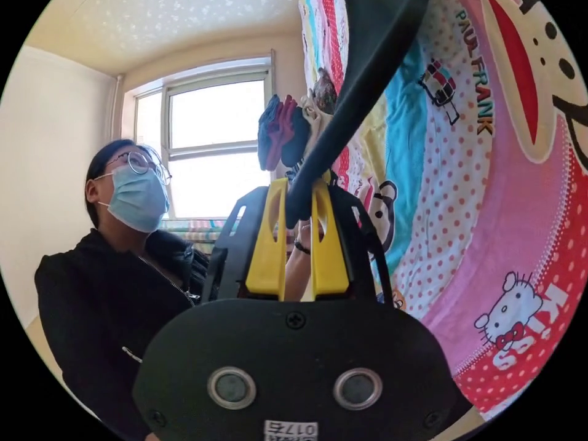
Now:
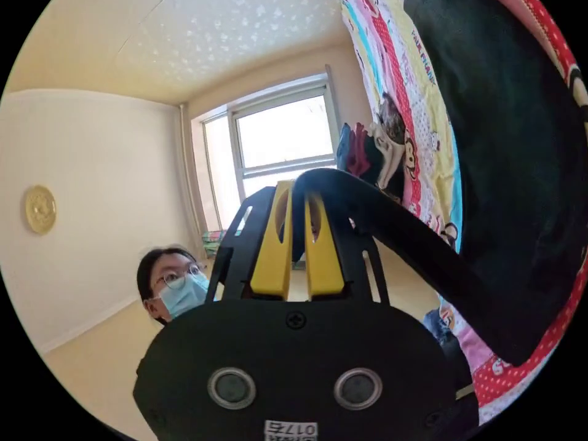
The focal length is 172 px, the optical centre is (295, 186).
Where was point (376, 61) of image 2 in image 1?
[319, 39]
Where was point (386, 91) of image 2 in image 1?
[323, 66]
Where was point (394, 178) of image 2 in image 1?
[322, 152]
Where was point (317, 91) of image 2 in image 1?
[258, 75]
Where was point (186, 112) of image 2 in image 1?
[122, 84]
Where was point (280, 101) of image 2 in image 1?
[219, 81]
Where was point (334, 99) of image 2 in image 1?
[273, 86]
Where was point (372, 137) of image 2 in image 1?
[301, 108]
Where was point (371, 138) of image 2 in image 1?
[300, 108]
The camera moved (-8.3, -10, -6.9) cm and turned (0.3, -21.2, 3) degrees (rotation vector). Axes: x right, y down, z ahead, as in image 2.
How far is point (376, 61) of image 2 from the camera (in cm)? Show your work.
Match in image 1: (319, 39)
Lens distortion: too large to triangulate
Depth ≈ 60.0 cm
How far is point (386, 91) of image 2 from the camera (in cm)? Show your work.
Match in image 1: (323, 66)
Lens distortion: too large to triangulate
Depth ≈ 59.8 cm
